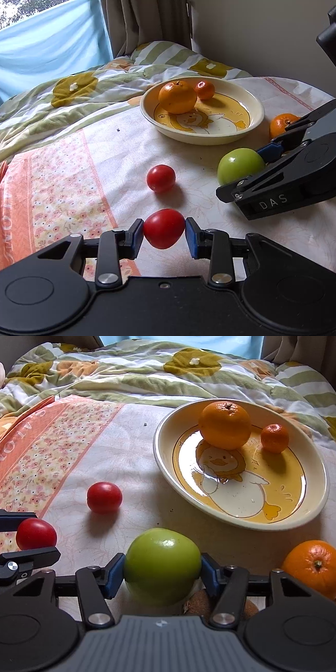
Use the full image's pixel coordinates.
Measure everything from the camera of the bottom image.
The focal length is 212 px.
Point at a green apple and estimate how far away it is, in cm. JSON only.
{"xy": [162, 565], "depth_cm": 11.4}
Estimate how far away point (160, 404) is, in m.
0.634
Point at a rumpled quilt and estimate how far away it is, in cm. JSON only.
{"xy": [128, 372], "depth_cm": 78.7}
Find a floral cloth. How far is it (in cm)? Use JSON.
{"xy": [24, 458], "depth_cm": 26.5}
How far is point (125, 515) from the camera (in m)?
0.205
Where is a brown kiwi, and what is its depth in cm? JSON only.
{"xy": [197, 603], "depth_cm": 11.4}
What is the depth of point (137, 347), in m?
0.936
